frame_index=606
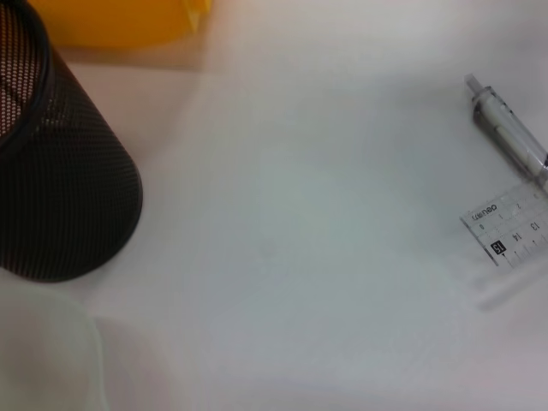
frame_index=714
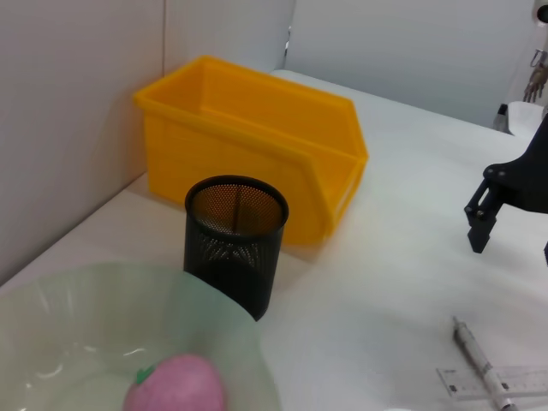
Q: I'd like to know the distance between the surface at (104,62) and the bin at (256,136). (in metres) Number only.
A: 0.153
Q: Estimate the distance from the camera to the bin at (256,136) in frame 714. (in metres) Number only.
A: 0.476
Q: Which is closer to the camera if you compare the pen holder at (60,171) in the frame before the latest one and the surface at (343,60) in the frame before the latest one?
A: pen holder at (60,171) in the frame before the latest one
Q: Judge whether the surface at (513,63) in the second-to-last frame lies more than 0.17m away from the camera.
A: Yep
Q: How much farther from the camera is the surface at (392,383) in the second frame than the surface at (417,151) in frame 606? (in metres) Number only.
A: 0.167
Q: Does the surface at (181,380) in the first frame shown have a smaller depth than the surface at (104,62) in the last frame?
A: Yep
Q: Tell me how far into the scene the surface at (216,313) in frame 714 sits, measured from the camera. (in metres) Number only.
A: 0.396
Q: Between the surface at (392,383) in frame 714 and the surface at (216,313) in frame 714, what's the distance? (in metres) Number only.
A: 0.155
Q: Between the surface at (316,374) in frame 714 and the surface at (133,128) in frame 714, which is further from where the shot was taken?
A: surface at (133,128) in frame 714
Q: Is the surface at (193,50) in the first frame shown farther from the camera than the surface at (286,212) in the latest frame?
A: Nope
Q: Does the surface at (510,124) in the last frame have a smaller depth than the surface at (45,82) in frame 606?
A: Nope
